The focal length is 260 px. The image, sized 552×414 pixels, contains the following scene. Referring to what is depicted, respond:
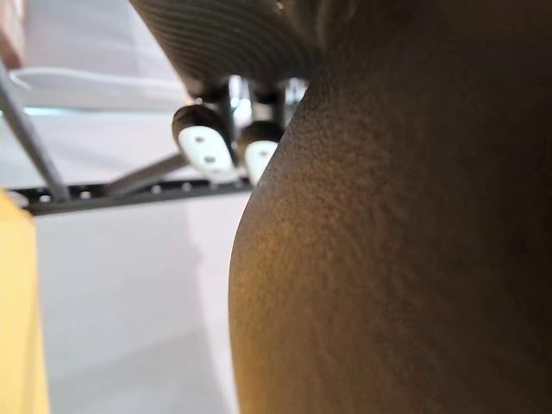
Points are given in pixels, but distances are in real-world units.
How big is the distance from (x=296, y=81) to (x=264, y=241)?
0.061m

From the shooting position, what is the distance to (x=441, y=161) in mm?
44

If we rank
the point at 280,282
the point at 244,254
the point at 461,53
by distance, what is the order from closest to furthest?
the point at 461,53 < the point at 280,282 < the point at 244,254

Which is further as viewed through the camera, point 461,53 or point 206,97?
point 206,97

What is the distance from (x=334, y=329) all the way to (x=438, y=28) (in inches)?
2.42

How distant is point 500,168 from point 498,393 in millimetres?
32

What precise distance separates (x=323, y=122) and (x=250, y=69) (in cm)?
3.8

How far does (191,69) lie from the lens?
0.090 meters

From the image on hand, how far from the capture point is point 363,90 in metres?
0.061

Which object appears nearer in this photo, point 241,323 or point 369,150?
point 369,150

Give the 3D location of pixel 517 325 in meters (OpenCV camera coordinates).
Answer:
(0.031, 0.015, 0.036)

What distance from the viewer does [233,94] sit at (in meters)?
0.109

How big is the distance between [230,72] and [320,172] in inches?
2.13

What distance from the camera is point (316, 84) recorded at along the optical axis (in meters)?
0.079

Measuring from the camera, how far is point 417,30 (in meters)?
0.052

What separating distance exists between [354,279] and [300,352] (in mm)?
23

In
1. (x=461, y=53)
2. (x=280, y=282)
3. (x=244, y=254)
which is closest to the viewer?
(x=461, y=53)

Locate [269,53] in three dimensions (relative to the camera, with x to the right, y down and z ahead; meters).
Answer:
(-0.005, -0.052, 0.084)

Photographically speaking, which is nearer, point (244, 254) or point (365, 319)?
point (365, 319)

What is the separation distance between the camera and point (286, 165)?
0.081 meters

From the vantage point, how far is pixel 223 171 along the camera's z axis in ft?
0.429

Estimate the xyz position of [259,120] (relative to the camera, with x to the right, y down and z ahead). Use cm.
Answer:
(-1.1, -4.1, 11.2)

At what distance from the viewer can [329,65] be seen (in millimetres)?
77
